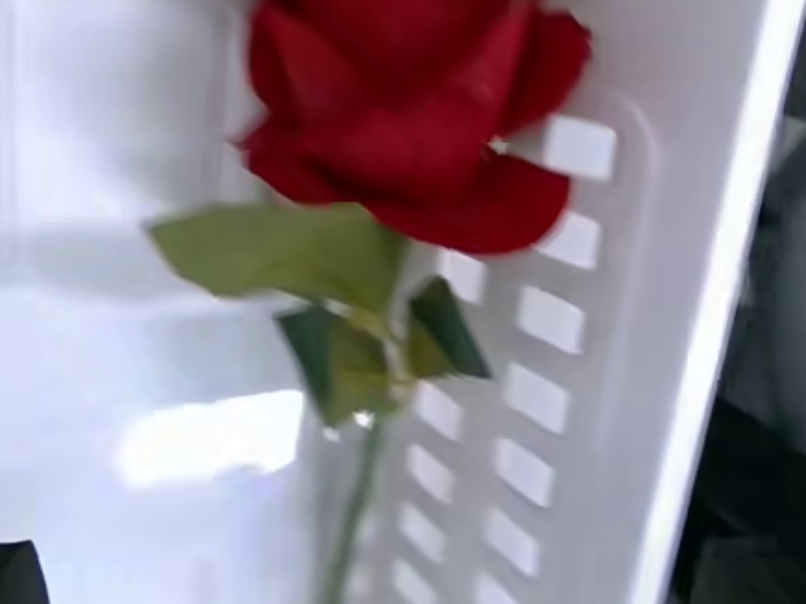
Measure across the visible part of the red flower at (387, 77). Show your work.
Physical size ≈ 8.2 cm
Edge pixels: (249, 57), (560, 104)
Size in pixels = sqrt((560 - 249)^2 + (104 - 57)^2) = 315 px
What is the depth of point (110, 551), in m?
0.226
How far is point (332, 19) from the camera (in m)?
0.165
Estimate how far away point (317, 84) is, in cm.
16.8
